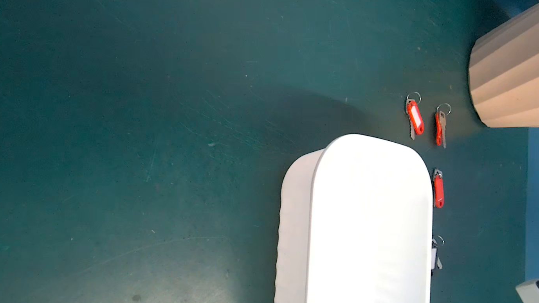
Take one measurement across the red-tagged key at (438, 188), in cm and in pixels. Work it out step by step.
Actual span ≈ 5.4 cm
Edges: (437, 169), (439, 207)
Span in the image = √((439 − 437)² + (207 − 169)²) = 38 px
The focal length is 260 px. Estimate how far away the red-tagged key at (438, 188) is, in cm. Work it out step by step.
Depth = focal length × actual span ÷ span in the image = 260 × 5.4 ÷ 38 = 36.9 cm
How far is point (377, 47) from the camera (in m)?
0.326
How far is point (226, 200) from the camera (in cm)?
23.1
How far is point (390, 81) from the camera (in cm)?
33.8
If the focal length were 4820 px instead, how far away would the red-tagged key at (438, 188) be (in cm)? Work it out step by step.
Depth = focal length × actual span ÷ span in the image = 4820 × 5.4 ÷ 38 = 684.9 cm
